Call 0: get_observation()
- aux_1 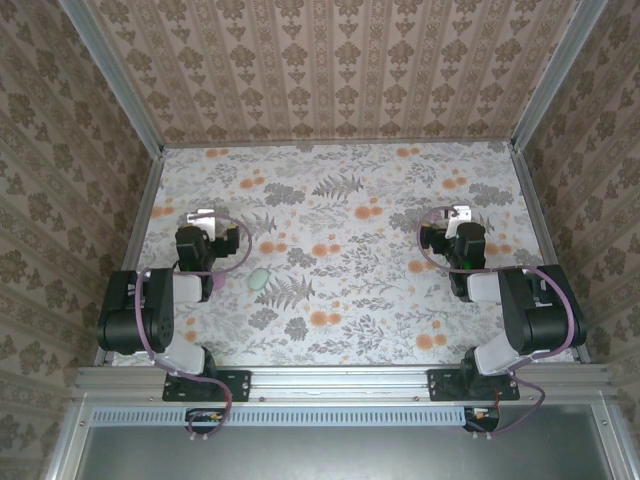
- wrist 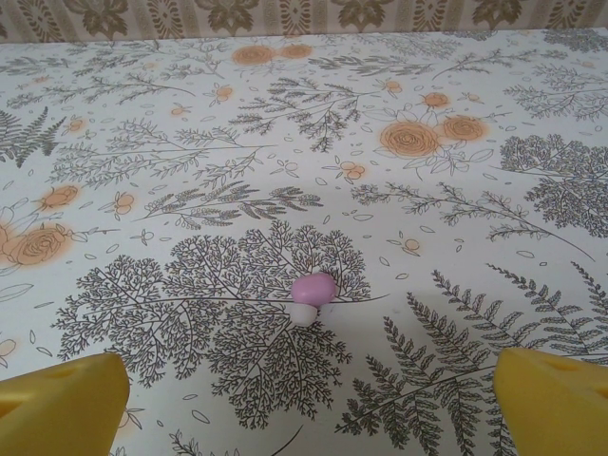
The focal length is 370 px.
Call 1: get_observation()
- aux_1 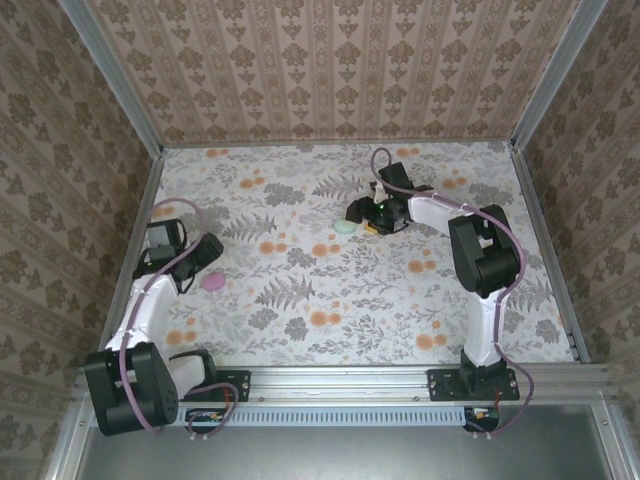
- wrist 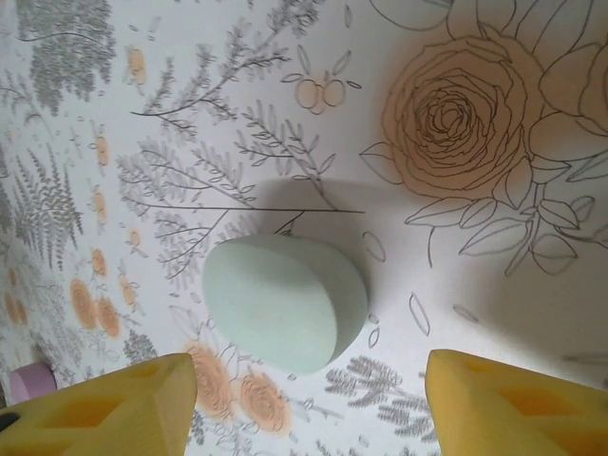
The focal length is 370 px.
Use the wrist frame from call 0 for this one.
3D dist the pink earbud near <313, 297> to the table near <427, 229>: 80 mm
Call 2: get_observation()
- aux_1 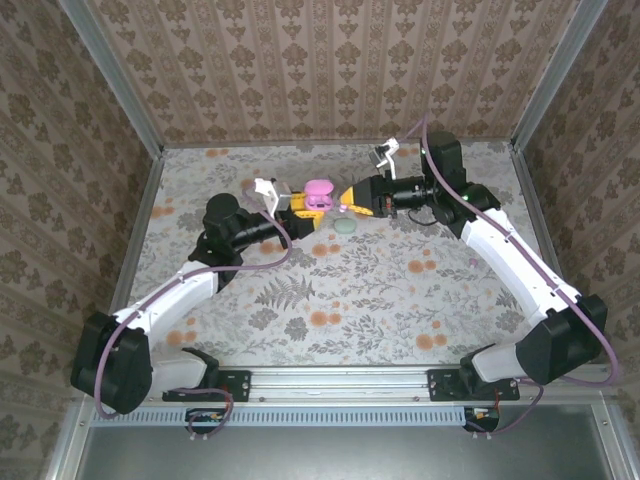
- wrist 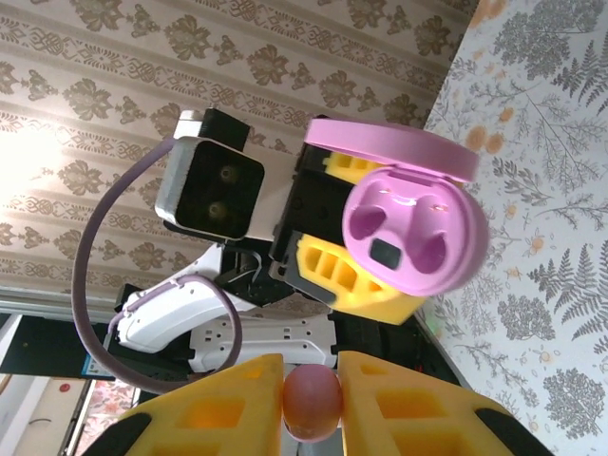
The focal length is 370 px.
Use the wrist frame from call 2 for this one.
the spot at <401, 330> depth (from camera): 547 mm
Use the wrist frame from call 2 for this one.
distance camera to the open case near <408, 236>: 126 mm
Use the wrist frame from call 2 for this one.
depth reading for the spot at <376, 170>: 142 mm
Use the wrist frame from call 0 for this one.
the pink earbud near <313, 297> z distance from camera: 172 mm
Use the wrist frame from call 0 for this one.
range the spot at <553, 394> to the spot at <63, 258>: 227 mm
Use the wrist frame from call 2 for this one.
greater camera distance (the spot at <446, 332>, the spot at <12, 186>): the spot at <12, 186>
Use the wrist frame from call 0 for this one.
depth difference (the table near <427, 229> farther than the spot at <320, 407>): 56 mm
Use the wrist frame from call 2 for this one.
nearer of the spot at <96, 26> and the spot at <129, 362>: the spot at <129, 362>
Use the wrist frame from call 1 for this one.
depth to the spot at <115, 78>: 192 mm
